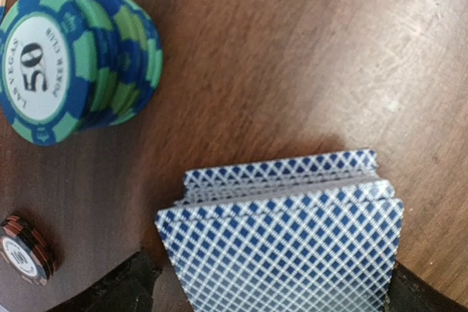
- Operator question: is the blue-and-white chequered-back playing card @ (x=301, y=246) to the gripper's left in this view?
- no
